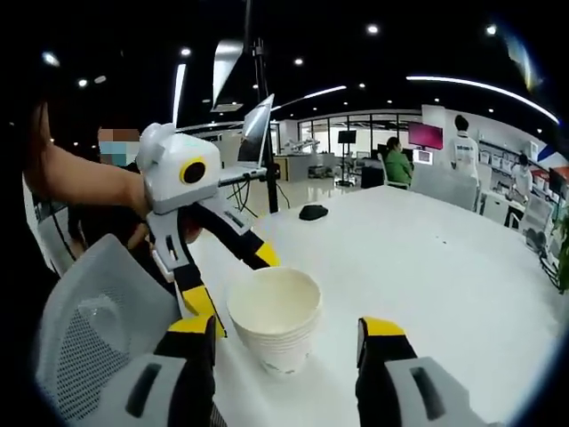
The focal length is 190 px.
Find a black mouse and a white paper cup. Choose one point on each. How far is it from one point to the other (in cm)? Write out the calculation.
Black mouse: pixel (311, 213), depth: about 58.5 cm
White paper cup: pixel (273, 293), depth: about 15.5 cm
Gap in the image plane: about 14.0 cm
Depth gap = 58.5 - 15.5 = 43.0 cm
Straight-line distance = sqrt(gap in the image plane^2 + depth gap^2) = sqrt(14.0^2 + 43.0^2) = 45.2 cm
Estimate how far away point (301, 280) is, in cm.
15.9
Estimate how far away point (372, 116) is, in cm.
437.2
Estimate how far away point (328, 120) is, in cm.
487.8
